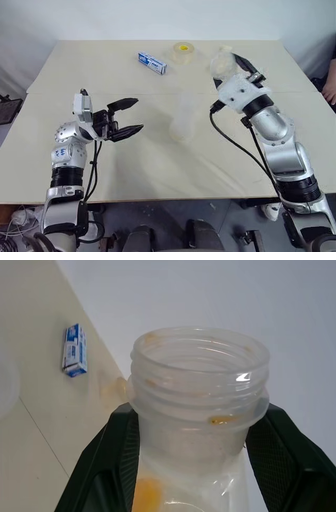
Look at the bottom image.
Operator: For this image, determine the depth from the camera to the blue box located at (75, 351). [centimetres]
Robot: 43.4 cm
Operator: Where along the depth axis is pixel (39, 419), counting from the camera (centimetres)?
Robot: 29.6 cm
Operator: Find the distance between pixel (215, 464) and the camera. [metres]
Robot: 0.087 m
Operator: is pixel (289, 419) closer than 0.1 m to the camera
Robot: yes
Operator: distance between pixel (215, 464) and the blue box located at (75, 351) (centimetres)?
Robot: 42.1 cm
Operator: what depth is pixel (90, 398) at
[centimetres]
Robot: 45.8 cm
